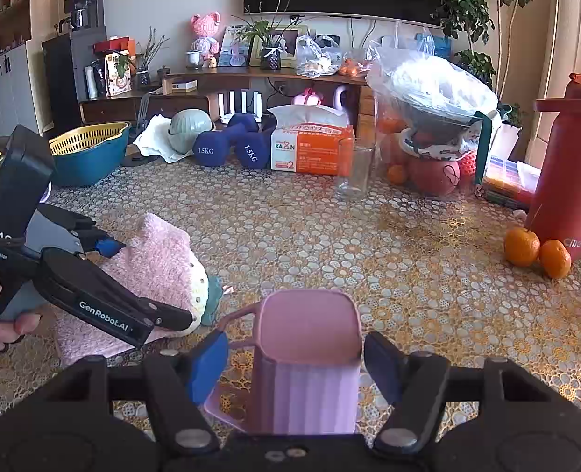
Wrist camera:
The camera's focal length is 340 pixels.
How far off is the point at (368, 204) from the tissue box at (309, 148)? (in mm)
=> 131 millimeters
what is distance of the point at (202, 61) to the camera
(in mm)
=> 1915 millimeters
Depth reading at the table at (398, 242)? (in mm)
=> 408 millimeters
At which pixel can you see the red flask, and how far away, in mm?
=> (576, 158), 313 millimeters
